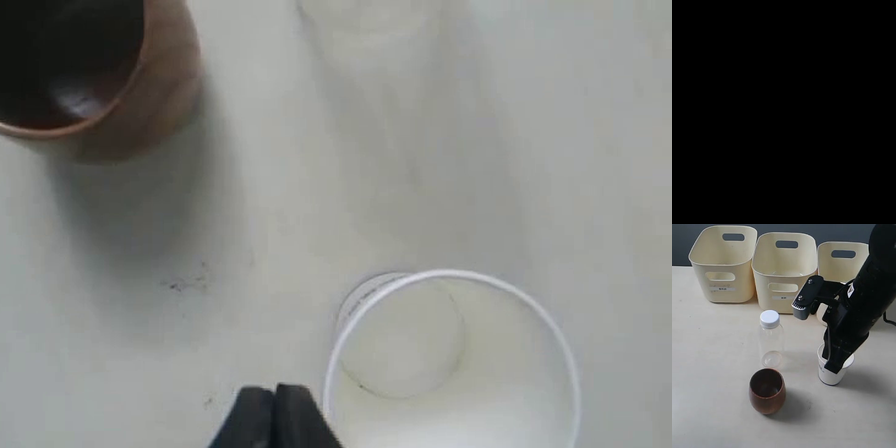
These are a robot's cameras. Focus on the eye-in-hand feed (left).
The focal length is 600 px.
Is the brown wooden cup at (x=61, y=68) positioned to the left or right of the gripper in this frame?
Left, no doubt.

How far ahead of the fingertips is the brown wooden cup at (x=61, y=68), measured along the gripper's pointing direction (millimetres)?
Roughly 138 mm ahead of the tips.

